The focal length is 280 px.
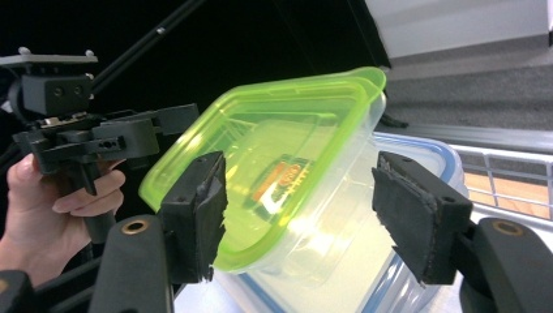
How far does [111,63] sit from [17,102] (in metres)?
0.84

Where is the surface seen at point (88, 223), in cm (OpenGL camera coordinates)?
(-17.5, -6.3, -26.2)

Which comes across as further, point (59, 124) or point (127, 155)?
point (59, 124)

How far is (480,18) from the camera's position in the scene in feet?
4.43

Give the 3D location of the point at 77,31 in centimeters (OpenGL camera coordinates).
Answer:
(-61.2, 38.4, -86.8)

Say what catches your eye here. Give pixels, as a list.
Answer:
- blue-rimmed container (424, 153)
- tub (287, 157)

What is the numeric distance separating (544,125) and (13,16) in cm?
183.7

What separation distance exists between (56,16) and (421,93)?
5.441 feet

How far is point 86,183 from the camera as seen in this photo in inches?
8.69

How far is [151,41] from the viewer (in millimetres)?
966

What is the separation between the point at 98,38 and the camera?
0.90 metres

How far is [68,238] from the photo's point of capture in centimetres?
26.9

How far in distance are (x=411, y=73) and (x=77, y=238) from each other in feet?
6.23

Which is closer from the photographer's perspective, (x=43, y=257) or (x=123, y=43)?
(x=43, y=257)

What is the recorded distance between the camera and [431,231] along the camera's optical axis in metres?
0.07

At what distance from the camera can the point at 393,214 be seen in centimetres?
9.1

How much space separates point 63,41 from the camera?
2.806 feet

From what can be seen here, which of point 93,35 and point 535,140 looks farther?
point 535,140
